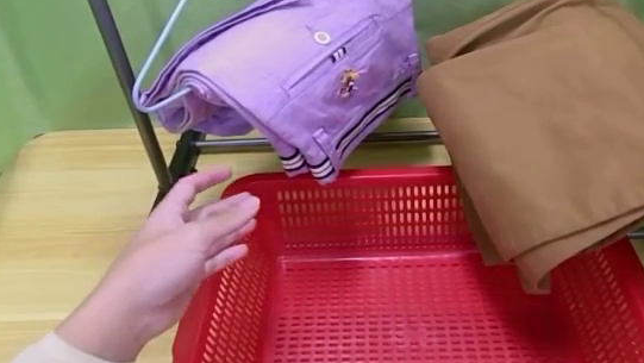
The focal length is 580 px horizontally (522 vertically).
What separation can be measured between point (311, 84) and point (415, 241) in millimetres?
229

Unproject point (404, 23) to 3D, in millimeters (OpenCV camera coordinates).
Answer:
(84, -177, 558)

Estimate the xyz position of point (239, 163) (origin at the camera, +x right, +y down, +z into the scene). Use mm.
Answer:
(-103, -26, 735)

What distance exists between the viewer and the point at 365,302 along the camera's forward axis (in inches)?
22.62

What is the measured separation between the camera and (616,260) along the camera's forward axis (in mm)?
462

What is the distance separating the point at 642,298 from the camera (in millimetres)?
431

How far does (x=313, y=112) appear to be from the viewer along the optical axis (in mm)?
477

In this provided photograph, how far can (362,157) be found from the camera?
735mm

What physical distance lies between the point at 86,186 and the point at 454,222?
1.546 ft

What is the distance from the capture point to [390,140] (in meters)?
0.81

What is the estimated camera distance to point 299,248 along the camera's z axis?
615 mm

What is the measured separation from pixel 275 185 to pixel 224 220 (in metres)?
0.20

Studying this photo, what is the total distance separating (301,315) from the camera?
569mm

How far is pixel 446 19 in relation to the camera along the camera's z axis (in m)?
0.69

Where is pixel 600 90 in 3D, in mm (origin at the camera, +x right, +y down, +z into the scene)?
(208, -74, 412)

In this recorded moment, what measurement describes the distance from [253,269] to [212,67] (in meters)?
0.23
